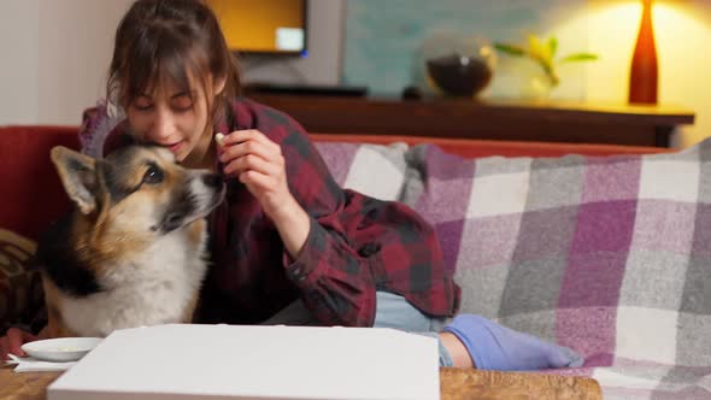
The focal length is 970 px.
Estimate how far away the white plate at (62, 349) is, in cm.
116.5
